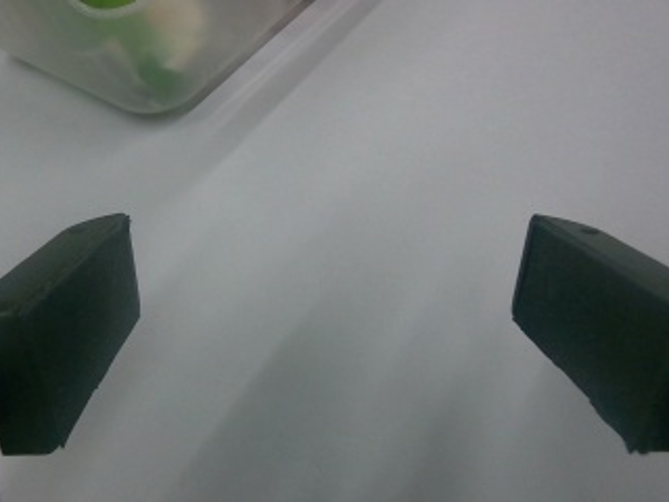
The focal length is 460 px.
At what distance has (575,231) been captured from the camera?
0.088 metres

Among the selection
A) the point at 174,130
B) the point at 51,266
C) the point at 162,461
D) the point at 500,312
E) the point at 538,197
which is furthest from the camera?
the point at 174,130

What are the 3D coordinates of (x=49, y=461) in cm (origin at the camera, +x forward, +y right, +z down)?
(11.5, -7.7, 5.7)

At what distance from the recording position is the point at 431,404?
0.396 feet

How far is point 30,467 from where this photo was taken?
114 mm

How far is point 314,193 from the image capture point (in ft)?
0.534

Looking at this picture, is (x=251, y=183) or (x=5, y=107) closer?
(x=251, y=183)

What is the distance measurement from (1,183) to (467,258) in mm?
182

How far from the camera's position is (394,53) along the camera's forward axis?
0.676ft

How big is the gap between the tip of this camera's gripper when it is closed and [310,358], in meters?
0.041

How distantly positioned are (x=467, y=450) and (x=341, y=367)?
0.037 metres

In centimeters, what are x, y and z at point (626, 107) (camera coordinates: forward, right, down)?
(18.0, 10.9, -5.4)

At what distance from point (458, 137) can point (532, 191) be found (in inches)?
1.35

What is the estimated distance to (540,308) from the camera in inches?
3.65

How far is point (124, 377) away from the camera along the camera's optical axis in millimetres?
127

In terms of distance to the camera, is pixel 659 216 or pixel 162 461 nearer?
pixel 162 461

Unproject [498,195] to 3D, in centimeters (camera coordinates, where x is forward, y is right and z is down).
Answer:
(15.9, 5.5, -1.9)

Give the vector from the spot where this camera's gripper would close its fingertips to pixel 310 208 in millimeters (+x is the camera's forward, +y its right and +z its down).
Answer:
(51, -4, -10)

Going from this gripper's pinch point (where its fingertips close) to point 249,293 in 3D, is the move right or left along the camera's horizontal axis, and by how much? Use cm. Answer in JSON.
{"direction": "left", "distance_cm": 2.2}

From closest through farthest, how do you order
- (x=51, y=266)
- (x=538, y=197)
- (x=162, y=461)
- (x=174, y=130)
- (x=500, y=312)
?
1. (x=51, y=266)
2. (x=162, y=461)
3. (x=500, y=312)
4. (x=538, y=197)
5. (x=174, y=130)

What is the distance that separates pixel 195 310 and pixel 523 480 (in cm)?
9.9

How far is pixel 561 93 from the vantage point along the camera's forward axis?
0.186m

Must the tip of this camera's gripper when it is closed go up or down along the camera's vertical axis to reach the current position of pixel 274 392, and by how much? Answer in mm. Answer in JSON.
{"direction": "down", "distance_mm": 43}

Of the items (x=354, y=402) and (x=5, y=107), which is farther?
(x=5, y=107)

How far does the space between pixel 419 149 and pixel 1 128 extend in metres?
0.184

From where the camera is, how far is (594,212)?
6.02 inches

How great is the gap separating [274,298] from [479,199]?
77 mm
